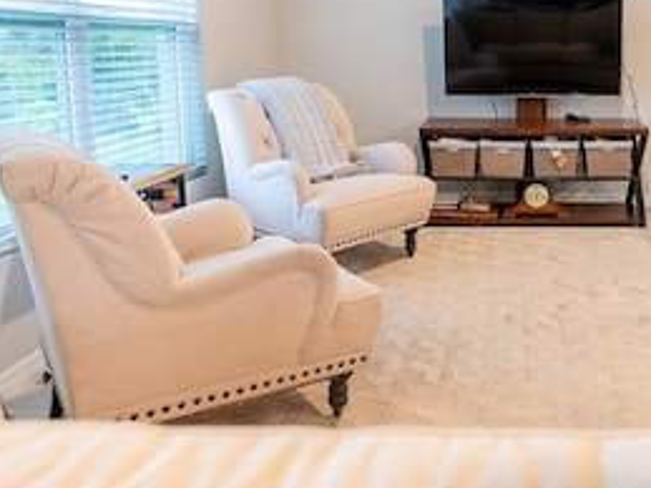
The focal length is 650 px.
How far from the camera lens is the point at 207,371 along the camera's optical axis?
1.89m

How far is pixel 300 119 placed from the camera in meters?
3.52

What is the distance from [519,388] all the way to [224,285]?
3.29 ft

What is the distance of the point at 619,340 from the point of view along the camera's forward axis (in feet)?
7.76

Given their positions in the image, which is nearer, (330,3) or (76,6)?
(76,6)

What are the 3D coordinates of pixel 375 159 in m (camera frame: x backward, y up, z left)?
(-3.57, 0.46, -0.29)

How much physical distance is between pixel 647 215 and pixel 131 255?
3.34 meters

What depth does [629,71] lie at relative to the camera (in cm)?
386

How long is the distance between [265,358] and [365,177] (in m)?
1.57

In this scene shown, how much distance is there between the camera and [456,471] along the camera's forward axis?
1.48 ft

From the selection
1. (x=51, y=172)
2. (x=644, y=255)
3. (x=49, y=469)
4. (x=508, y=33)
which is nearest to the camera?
(x=49, y=469)

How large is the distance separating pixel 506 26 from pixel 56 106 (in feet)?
8.11

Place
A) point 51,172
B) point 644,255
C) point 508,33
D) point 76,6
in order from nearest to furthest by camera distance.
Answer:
point 51,172 → point 76,6 → point 644,255 → point 508,33

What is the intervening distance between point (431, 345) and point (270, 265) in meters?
0.91

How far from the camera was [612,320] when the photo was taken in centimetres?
253

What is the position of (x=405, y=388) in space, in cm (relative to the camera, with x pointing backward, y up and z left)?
(-223, -46, -28)

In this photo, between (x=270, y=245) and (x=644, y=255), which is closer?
(x=270, y=245)

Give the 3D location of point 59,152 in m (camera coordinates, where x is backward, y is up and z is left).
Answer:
(-1.66, 0.22, 0.57)

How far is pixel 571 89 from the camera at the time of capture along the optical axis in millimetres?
3802

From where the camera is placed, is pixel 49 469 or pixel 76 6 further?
pixel 76 6

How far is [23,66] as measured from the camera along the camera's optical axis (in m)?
2.45

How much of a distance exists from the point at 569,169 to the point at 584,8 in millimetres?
1011

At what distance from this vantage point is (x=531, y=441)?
19.0 inches
